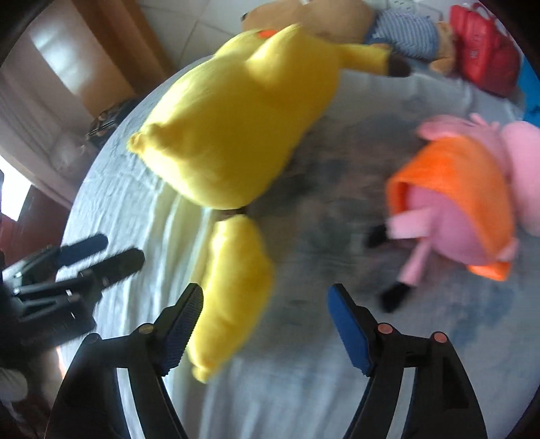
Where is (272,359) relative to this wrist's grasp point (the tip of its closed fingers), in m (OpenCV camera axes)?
(0.004, 0.067, 0.016)

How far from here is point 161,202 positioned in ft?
0.761

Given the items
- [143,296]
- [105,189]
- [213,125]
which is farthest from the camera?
[105,189]

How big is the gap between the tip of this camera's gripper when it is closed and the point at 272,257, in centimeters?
5.1

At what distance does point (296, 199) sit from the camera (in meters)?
0.195

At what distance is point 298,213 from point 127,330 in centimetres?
22.8

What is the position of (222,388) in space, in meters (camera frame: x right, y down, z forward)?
(-0.037, 0.137, 0.140)

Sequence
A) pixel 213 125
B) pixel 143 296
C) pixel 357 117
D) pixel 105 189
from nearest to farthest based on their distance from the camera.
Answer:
pixel 213 125 → pixel 143 296 → pixel 357 117 → pixel 105 189

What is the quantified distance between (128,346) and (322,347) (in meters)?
0.136

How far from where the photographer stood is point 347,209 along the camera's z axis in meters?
0.180

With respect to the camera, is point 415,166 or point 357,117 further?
point 357,117

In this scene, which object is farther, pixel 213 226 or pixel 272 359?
pixel 213 226

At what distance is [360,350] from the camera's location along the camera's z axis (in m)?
0.066

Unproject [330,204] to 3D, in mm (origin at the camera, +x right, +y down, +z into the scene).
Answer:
(60, -24, 185)

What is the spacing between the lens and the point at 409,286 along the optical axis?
141 mm

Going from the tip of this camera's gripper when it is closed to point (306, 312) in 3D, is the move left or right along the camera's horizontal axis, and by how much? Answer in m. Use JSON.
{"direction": "right", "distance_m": 0.032}

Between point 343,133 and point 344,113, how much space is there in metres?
0.043

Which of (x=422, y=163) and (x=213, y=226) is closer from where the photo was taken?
(x=422, y=163)

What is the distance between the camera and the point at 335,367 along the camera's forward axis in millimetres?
131

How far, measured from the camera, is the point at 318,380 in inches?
5.08

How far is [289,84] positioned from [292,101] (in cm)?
1.2

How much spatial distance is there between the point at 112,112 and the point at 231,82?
0.726m

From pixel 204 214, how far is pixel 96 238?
114 millimetres

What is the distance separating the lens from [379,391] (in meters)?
0.040

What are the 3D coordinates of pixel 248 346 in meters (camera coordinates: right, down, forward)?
(-0.014, 0.095, 0.153)

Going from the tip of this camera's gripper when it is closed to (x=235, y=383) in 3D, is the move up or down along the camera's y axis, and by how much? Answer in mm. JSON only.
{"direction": "down", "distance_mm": 92}

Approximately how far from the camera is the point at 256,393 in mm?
134
